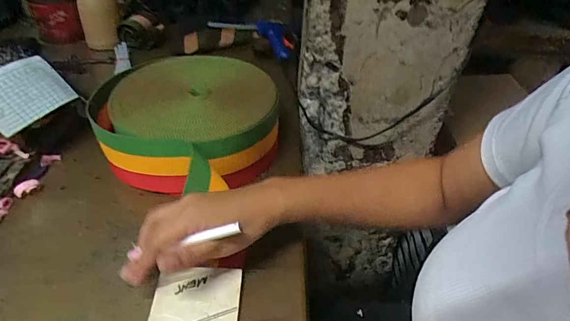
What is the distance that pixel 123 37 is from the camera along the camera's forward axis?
2.593ft

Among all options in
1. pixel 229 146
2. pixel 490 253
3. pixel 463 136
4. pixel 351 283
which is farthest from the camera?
pixel 463 136

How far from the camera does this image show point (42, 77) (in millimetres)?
486

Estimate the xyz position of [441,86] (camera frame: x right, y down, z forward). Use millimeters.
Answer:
(207, -98, 516)

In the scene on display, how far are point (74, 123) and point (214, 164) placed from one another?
0.28 m

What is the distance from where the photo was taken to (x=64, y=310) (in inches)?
13.78

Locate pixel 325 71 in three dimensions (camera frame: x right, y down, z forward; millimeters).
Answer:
(55, -122, 533)

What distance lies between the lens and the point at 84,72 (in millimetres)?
709

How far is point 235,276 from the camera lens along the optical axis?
37.2cm

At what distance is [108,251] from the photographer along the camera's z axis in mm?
402

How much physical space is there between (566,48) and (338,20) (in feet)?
2.62

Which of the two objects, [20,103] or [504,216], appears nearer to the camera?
[504,216]

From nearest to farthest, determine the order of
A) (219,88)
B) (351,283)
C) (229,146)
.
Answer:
(229,146) < (219,88) < (351,283)

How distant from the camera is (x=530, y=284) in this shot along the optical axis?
7.48 inches

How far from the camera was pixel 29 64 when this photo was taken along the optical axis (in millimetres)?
483

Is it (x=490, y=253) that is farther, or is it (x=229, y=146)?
(x=229, y=146)

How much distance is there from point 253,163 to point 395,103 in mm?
217

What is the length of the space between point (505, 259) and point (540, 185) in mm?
48

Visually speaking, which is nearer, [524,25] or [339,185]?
[339,185]

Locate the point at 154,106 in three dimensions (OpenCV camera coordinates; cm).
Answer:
(-16.0, -6.7, 47.7)

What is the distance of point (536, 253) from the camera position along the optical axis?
196 mm

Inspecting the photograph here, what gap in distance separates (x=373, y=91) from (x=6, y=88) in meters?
0.45

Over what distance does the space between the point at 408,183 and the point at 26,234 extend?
408mm
